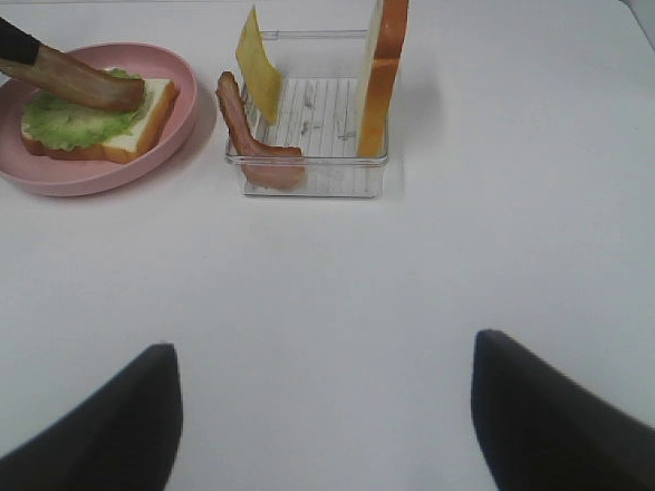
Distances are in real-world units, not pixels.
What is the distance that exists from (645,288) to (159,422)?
0.398 meters

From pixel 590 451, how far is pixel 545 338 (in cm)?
33.1

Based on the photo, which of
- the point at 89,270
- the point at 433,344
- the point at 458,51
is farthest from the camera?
the point at 458,51

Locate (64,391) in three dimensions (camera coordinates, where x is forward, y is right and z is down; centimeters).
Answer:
(37.6, -17.6, 9.7)

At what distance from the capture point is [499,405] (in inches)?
4.20

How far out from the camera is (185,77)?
55.2cm

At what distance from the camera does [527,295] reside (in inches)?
16.02

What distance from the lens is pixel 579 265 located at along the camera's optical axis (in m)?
0.422

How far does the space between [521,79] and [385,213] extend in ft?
0.749

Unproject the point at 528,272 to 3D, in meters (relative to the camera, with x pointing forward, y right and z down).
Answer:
(0.419, 0.149, 0.020)

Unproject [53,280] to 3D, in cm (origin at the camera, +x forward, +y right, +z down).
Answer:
(43.3, -21.3, 2.7)

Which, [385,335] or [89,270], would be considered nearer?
[385,335]

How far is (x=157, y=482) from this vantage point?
0.105 metres

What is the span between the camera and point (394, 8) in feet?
1.335

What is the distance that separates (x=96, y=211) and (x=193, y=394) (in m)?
0.199

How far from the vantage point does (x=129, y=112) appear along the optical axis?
1.682 feet

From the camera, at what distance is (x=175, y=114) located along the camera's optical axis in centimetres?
54.3

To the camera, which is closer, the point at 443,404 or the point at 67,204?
the point at 443,404

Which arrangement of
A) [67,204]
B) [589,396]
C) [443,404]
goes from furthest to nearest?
1. [67,204]
2. [443,404]
3. [589,396]

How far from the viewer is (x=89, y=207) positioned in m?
0.480

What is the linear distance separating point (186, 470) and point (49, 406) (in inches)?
4.19

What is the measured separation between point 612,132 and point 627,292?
17.8 cm

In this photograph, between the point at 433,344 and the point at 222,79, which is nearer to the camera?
the point at 433,344
